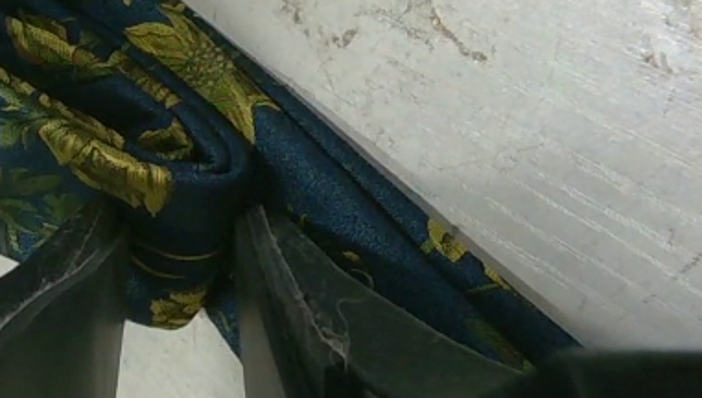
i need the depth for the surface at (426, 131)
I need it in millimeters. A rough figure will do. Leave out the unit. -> 137
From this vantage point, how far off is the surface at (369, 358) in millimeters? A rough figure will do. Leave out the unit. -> 80
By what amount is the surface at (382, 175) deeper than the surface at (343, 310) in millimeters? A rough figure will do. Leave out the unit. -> 48
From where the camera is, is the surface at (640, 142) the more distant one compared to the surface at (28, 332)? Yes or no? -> Yes
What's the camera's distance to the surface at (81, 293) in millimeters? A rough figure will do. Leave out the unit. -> 97
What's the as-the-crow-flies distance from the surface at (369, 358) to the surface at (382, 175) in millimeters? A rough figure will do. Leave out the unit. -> 66
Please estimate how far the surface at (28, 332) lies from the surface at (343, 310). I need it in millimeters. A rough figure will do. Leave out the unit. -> 35
